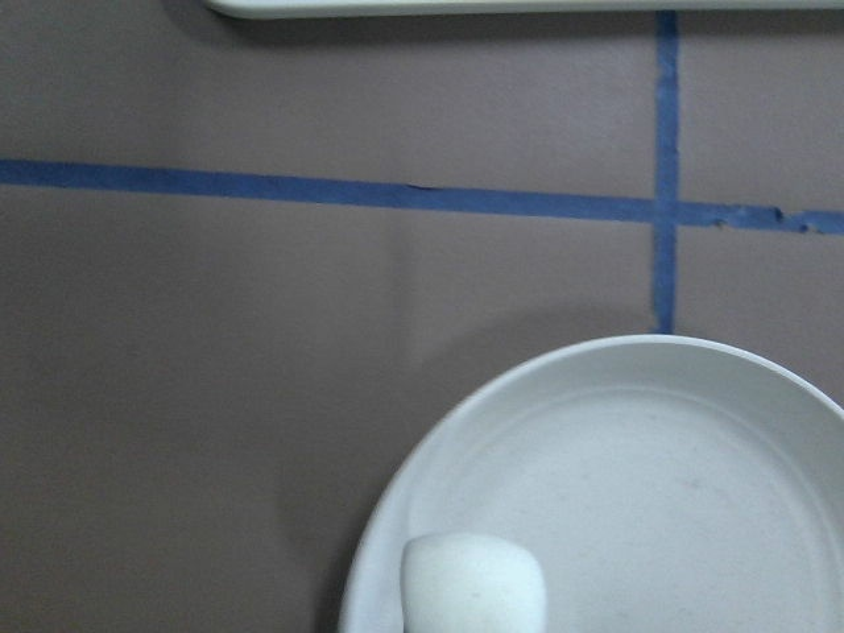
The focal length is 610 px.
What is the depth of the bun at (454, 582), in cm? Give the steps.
Physical size ~ 3.7 cm
Opposite edges: (400, 582), (545, 582)
Apparent size = 545 - 400 = 145 px
Depth = focal length * physical size / apparent size = 610 * 3.7 / 145 = 15.6 cm
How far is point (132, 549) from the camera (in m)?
0.219
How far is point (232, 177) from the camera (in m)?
0.237
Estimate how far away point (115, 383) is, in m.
0.226
